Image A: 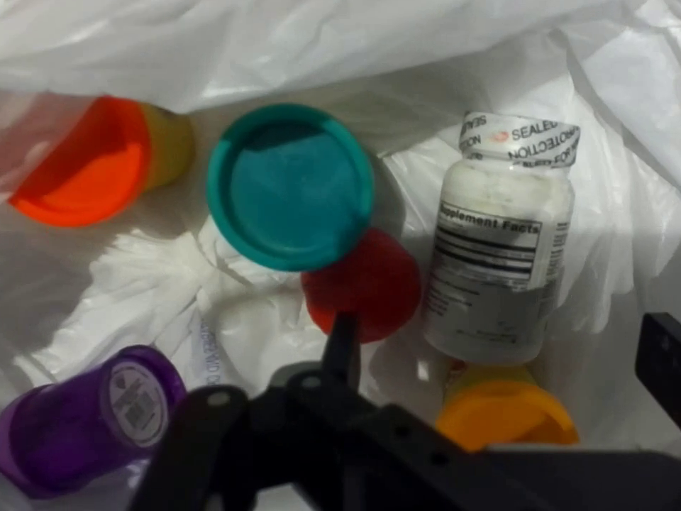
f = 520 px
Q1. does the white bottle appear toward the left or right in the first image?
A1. Right

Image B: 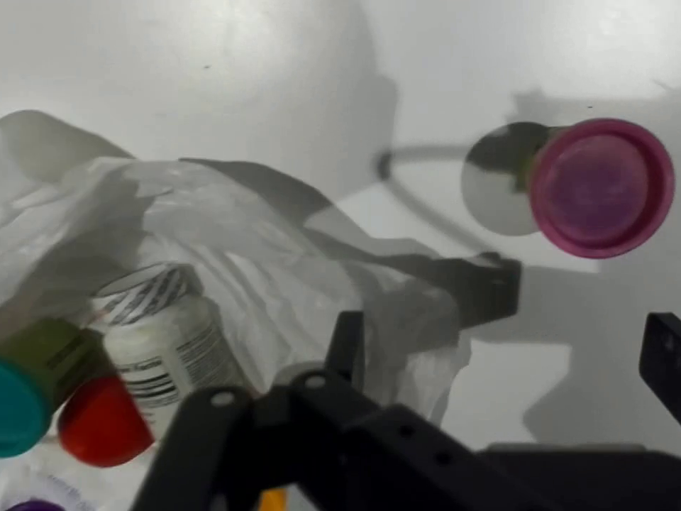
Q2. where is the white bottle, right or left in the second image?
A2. Left

